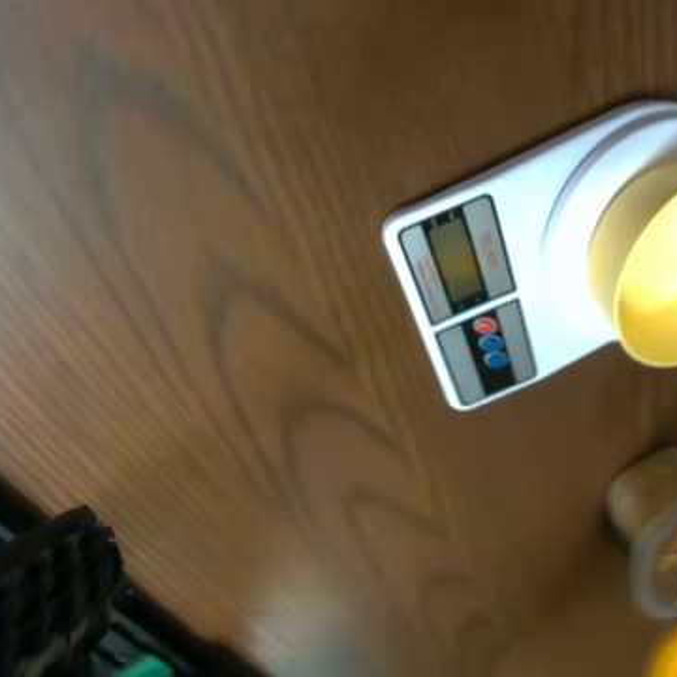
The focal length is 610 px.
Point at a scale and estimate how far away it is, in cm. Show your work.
Position in the image: (510, 251)
Endpoints: (555, 138), (644, 360)
Apparent span = sqrt((644 - 555)^2 + (360 - 138)^2) = 239 px
Real span ≈ 13.3 cm
Depth = focal length * real span / apparent span = 610 * 13.3 / 239 = 33.9 cm
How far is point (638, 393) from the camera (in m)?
0.50
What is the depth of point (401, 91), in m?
0.30
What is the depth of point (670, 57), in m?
0.35
